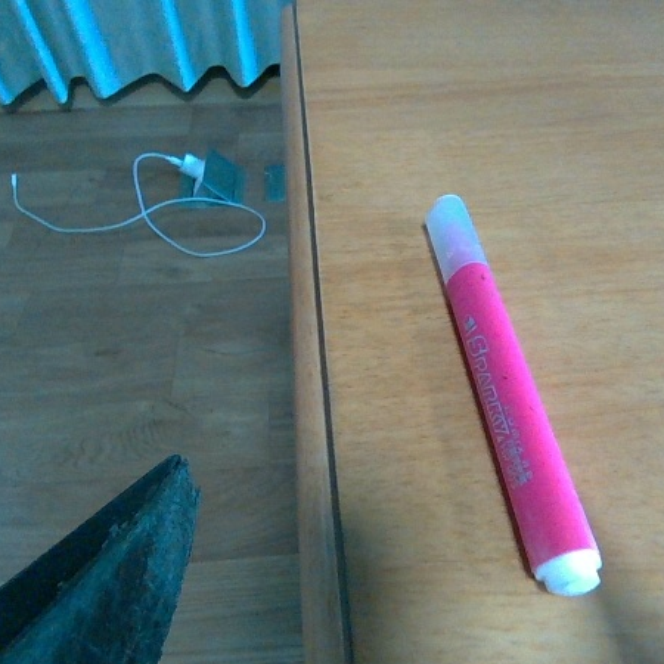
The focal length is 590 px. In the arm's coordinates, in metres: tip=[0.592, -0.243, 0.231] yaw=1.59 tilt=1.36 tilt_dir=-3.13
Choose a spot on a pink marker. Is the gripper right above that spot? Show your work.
Pink marker: pixel (512, 405)
Going straight down, the gripper lands at: (407, 608)
Gap right in the image ≈ 0.028 m
Gap up in the image ≈ 0.045 m
Image right, in the arm's axes = (cos(yaw), sin(yaw)) = (cos(1.59), sin(1.59)) = (-0.019, 1.000)
Image up, in the arm's axes = (-sin(yaw), cos(yaw)) = (-1.000, -0.019)
Move = gap right * image right + gap up * image up = 0.028 * (-0.019, 1.000) + 0.045 * (-1.000, -0.019) = (-0.046, 0.027) m
Target = tip + move = (0.592, -0.243) + (-0.046, 0.027) = (0.546, -0.216) m
Distance to move = sqrt((-0.046)^2 + 0.027^2) = 0.053 m
Lined up (within 0.02 m)? 0.053 >= 0.02, so no
